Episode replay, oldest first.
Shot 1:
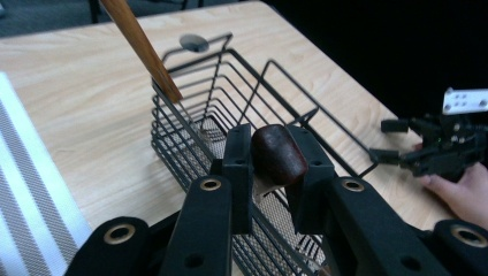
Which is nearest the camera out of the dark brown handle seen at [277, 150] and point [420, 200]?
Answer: The dark brown handle seen at [277, 150]
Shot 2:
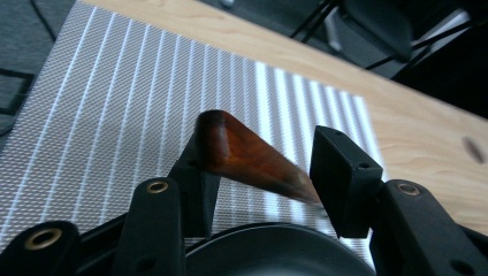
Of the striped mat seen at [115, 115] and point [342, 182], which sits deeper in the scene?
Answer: The striped mat seen at [115, 115]
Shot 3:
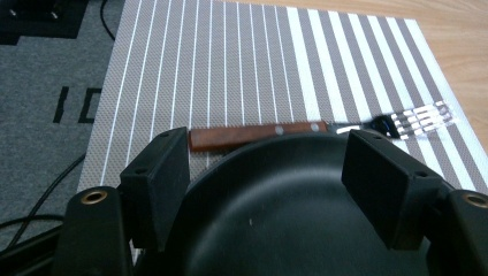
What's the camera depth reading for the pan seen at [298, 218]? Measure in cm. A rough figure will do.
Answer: 15 centimetres
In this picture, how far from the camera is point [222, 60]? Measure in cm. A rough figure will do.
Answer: 21 centimetres
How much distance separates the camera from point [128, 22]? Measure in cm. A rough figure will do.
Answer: 21 centimetres
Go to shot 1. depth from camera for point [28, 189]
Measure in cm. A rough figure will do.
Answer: 23 centimetres
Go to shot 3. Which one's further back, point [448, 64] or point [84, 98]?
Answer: Point [84, 98]
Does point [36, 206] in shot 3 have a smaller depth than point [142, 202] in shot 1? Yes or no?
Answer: No
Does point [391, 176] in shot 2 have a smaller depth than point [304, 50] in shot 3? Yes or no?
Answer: No
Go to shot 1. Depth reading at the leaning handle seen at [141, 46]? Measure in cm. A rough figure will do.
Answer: 14 centimetres
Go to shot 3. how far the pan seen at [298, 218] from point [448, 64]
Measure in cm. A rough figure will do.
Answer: 23 centimetres
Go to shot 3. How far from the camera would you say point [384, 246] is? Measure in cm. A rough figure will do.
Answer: 15 centimetres
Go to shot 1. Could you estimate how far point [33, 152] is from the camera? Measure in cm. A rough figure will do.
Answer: 25 centimetres
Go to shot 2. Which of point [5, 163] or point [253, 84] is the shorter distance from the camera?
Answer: Point [5, 163]
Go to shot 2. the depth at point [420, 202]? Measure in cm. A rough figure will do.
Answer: 6 centimetres
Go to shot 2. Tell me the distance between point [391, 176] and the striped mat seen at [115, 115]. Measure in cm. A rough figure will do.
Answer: 27 centimetres
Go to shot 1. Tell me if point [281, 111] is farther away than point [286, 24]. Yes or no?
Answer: No
